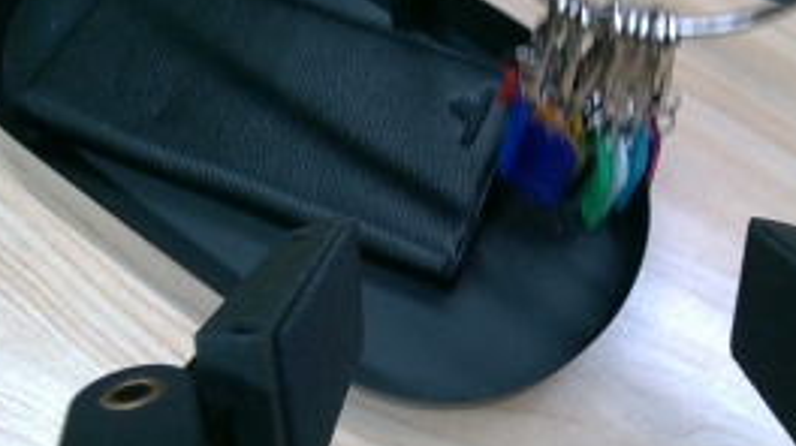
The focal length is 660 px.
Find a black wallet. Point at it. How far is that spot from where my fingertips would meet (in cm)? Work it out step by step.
Where the fingertips would meet: at (548, 279), depth: about 11.2 cm
Black wallet: at (269, 100), depth: about 26.4 cm
Forward = object depth - fingertip depth = 26.4 - 11.2 = 15.2 cm
Right of the fingertips: about -10.0 cm
Down from the fingertips: about -6.3 cm
Straight-line distance = sqrt(forward^2 + right^2 + down^2) = sqrt(15.2^2 + (-10.0)^2 + (-6.3)^2) = 19.3 cm
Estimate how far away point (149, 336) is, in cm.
24.5
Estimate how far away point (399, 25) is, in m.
0.295
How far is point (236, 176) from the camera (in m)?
0.250
